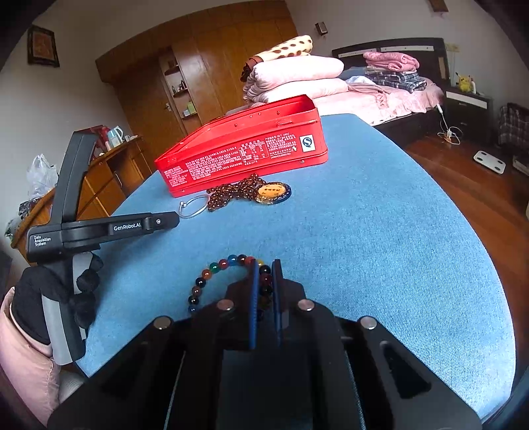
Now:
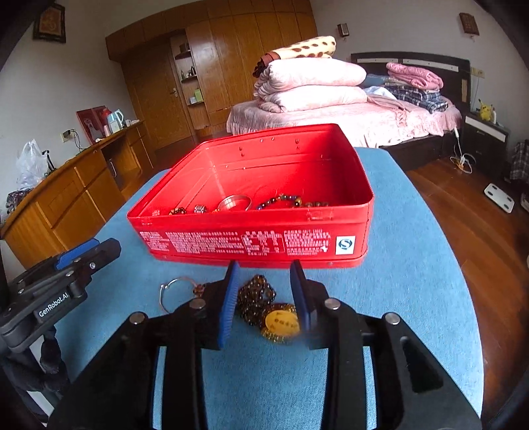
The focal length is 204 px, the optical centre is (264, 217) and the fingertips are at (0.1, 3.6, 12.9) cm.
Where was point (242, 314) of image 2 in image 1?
[242, 195]
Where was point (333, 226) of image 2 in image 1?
[295, 128]
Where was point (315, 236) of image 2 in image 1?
[285, 138]
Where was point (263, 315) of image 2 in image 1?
[256, 190]
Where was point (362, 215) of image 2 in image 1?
[312, 117]
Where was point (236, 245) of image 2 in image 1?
[236, 158]
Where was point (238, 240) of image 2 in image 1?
[237, 153]
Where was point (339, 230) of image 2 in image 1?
[299, 131]
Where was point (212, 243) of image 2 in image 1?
[219, 161]
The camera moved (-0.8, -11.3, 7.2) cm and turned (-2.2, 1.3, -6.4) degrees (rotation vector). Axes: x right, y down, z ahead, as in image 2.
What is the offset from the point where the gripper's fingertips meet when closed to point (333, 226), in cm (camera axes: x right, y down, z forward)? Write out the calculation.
Match in image 1: (295, 128)
Lens distortion: too large to triangulate
Depth ≈ 14.2 cm
Right of the camera ≈ 5.0 cm
Down from the camera ≈ 0.7 cm
Offset = (right, down, depth) - fingertips = (5.0, 0.7, 14.2) - (0.1, 3.6, 12.9) = (4.9, -2.9, 1.3) cm
Between the fingers? no
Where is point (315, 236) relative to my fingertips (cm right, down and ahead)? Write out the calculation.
Match in image 1: (285, 138)
Lens distortion: too large to triangulate
Depth ≈ 15.2 cm
Right of the camera = (x - centre x) · depth / focal length = (315 - 264) · 15.2 / 204 = 3.8 cm
Down from the camera = (y - centre y) · depth / focal length = (236 - 217) · 15.2 / 204 = 1.4 cm
Offset = (right, down, depth) - fingertips = (3.8, 1.4, 15.2) - (0.1, 3.6, 12.9) = (3.7, -2.2, 2.3) cm
Between the fingers? no
